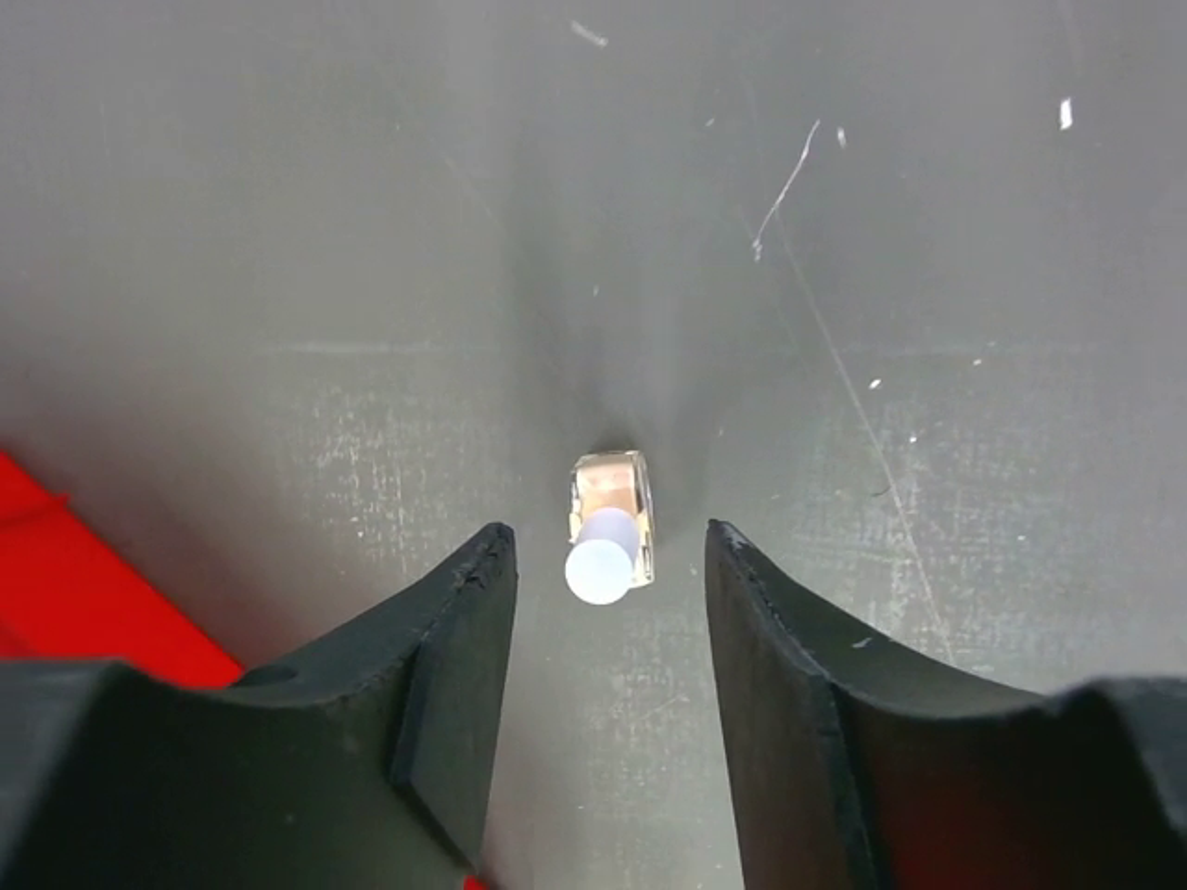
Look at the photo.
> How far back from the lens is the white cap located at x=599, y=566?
6.3 in
